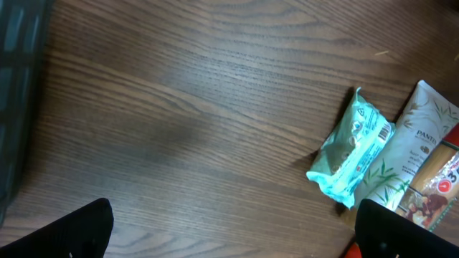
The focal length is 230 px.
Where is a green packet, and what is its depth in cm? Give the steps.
Pixel: (361, 135)
Edges: (326, 194), (375, 108)
Size in pixels = sqrt((375 - 326)**2 + (194 - 108)**2) = 99 px
Physical size ~ 11.7 cm
Depth = focal length * physical size / size in pixels = 230 * 11.7 / 99 = 27.2 cm
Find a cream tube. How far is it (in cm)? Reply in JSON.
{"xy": [429, 117], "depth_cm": 28.7}
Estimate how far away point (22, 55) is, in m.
0.177
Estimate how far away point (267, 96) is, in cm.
25.8
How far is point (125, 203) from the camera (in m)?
0.250
